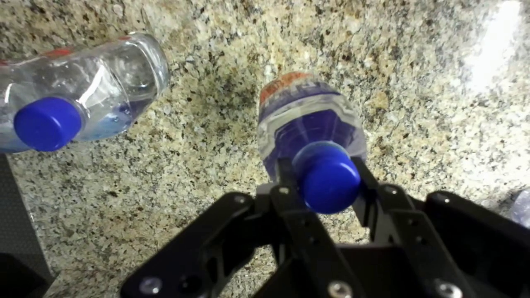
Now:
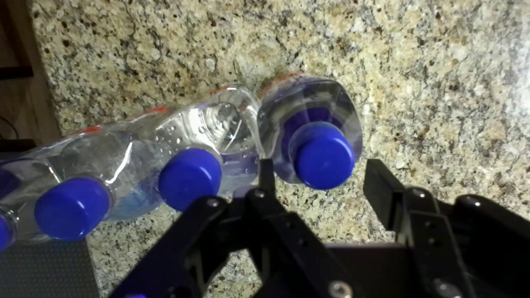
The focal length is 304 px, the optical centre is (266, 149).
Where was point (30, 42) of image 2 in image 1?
out of view
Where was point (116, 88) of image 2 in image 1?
[24, 24]
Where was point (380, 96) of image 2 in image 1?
[281, 59]
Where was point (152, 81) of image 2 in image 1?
[60, 21]
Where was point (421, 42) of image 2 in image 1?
[319, 11]
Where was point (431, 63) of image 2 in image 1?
[327, 33]
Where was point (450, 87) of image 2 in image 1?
[343, 56]
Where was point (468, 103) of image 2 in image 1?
[358, 73]
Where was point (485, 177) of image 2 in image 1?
[368, 139]
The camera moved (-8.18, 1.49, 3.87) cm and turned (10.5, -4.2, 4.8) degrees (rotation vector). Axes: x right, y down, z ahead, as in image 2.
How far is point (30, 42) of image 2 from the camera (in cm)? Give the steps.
Same point in image 1: out of view, so can't triangulate
Depth ~ 114.1 cm
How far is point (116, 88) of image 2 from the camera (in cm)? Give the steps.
Same point in image 1: (24, 24)
Lens distortion: small
Corrected for the turn = (24, 24) rotated by (-10.5, 4.2, -4.8) degrees = (62, 107)
Parallax in x = 62 - 116 = -54 px
Pixels from centre = 62 - 266 = -204 px
Depth = (focal length * move right - pixels from centre * move ahead) / parallax = (304 * (-8.18) - (-204) * 3.87) / (-54) = (-2486.72 - (-789.48)) / (-54) = -1697.24 / (-54) = 31.4 cm
